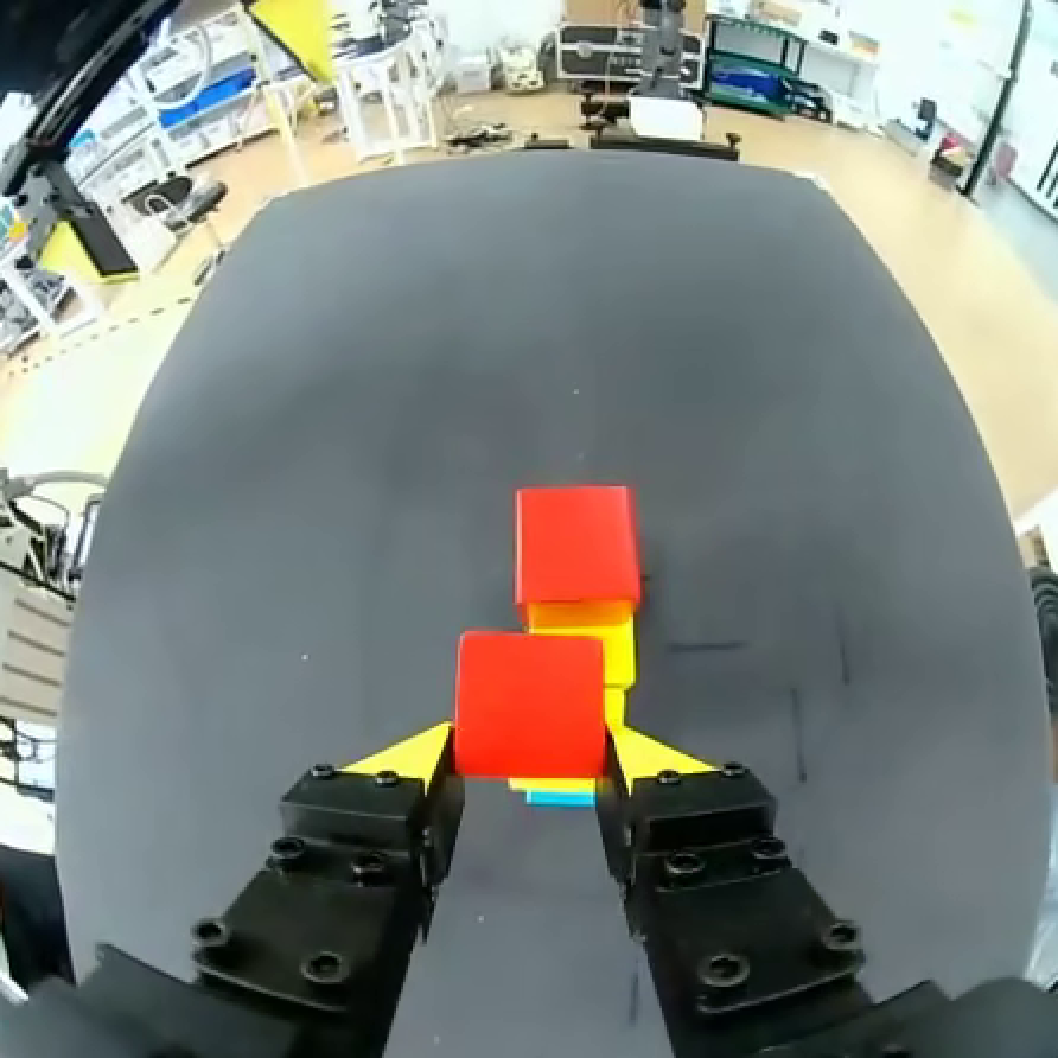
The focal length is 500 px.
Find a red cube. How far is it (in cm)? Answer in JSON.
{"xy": [530, 703], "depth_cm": 9.5}
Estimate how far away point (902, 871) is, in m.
0.169
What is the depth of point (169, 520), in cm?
26.5
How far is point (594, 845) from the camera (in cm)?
19.2
